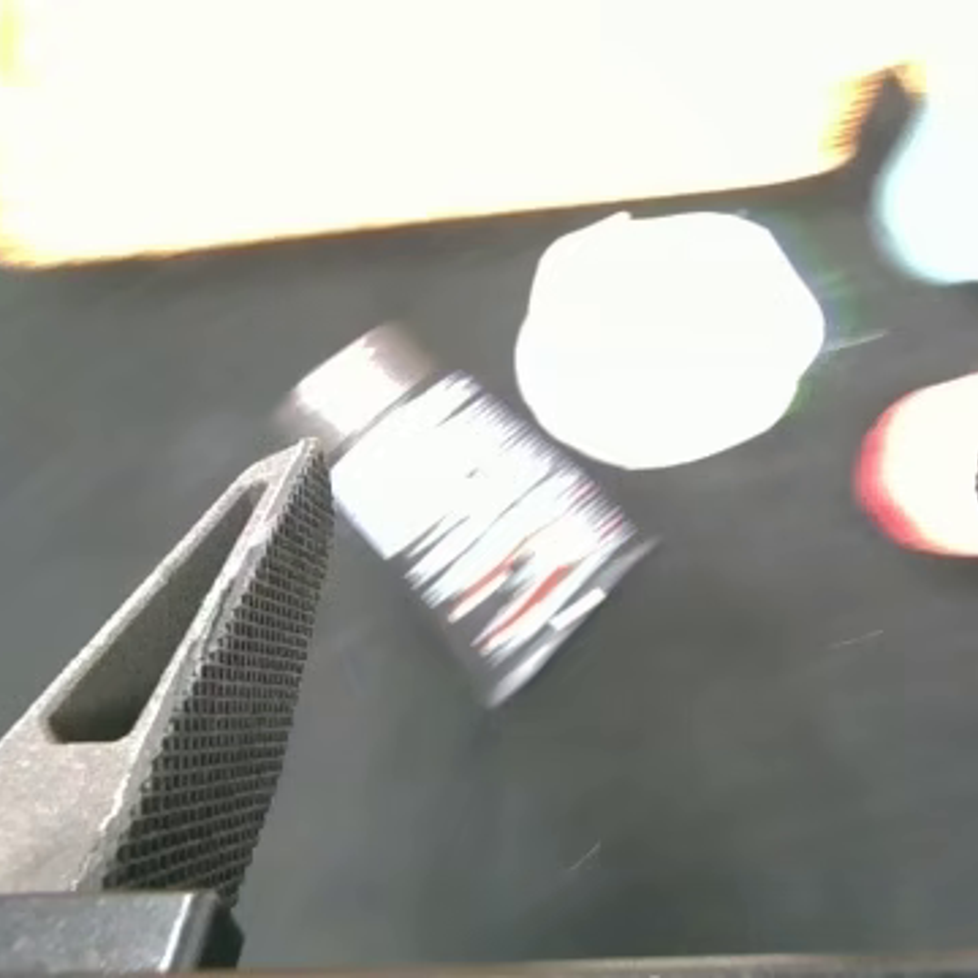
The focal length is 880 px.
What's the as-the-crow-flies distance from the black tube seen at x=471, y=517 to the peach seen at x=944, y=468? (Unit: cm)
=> Close to 17.7 centimeters.
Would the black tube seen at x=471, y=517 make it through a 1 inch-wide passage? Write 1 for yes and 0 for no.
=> 0
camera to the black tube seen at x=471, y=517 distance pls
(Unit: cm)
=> Roughly 33.3 centimeters.
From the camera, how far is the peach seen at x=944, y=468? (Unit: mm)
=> The camera is 325 millimeters from the peach seen at x=944, y=468.
